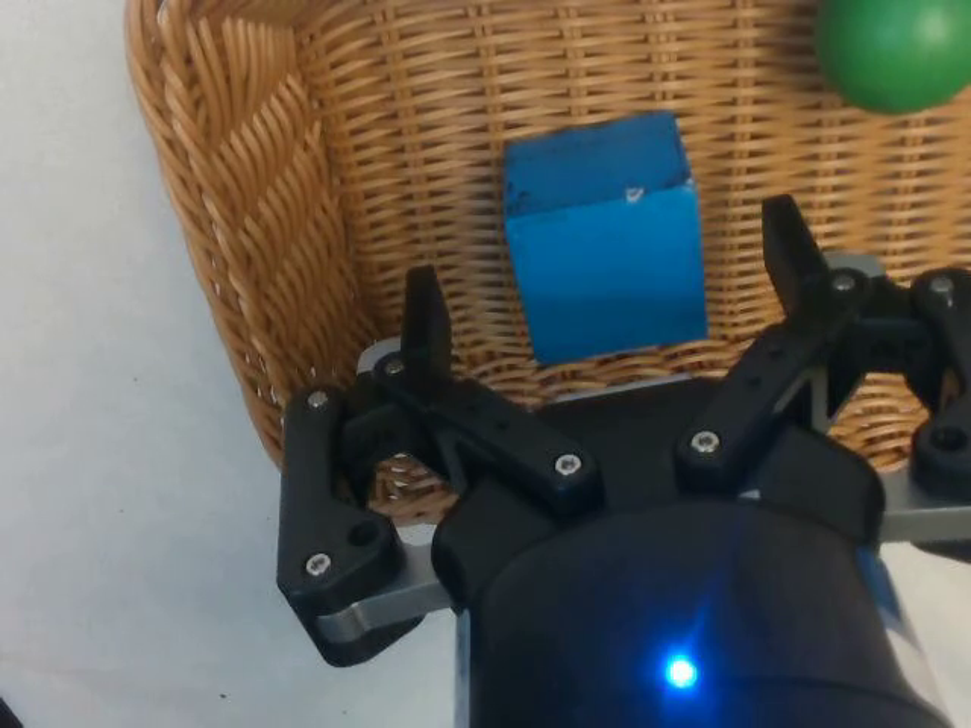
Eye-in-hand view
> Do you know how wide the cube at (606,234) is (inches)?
About 1.9 inches, judging by the image.
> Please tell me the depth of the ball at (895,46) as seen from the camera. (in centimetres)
I'd say 22.3 centimetres.
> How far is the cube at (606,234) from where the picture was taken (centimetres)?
Close to 22.7 centimetres.
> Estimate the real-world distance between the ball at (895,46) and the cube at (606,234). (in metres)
It's about 0.082 metres.
